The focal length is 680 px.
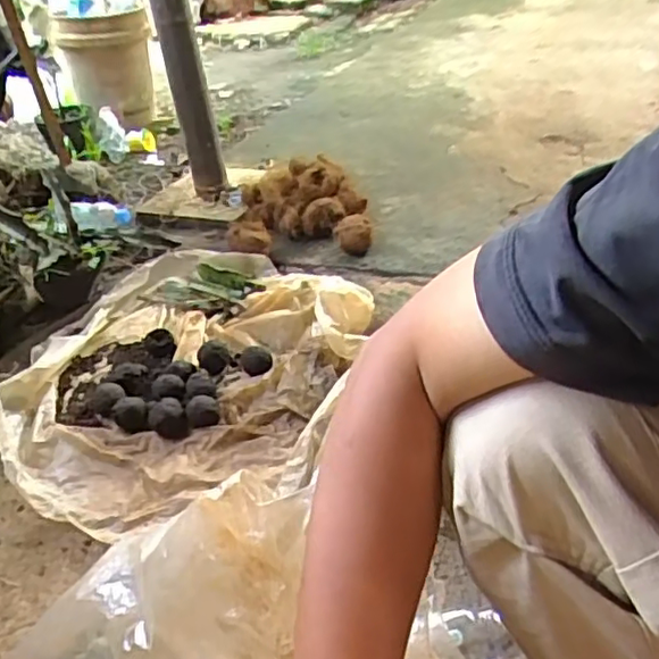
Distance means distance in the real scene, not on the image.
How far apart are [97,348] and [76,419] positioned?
22.6 centimetres

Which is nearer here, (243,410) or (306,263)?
(243,410)

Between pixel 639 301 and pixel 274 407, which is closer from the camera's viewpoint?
pixel 639 301

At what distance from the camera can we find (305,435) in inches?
35.27

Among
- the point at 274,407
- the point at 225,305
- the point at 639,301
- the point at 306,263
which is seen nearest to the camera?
the point at 639,301

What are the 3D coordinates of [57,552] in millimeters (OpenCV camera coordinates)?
(-345, 283, 864)

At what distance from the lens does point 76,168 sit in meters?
1.841

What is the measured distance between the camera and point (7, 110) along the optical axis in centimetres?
210.1

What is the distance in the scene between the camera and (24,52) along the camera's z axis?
5.845 ft

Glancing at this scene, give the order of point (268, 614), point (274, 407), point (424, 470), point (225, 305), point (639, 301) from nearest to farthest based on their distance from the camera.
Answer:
point (639, 301) < point (424, 470) < point (268, 614) < point (274, 407) < point (225, 305)

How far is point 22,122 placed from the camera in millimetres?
2169

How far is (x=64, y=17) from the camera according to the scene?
2143 mm

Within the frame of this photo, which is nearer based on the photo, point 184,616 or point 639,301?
point 639,301

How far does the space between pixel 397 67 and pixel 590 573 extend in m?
2.584

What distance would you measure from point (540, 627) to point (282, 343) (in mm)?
893

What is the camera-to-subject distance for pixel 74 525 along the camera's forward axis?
889mm

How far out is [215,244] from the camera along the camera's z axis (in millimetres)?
1554

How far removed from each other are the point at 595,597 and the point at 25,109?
2.196m

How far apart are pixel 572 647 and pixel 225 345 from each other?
90.6 cm

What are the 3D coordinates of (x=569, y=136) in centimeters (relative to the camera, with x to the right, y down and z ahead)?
(64.7, -51.9, 183.8)

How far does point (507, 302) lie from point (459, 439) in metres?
0.075

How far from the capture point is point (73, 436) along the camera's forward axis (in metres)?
1.016

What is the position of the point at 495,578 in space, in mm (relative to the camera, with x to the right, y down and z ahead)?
(83, 124, 338)
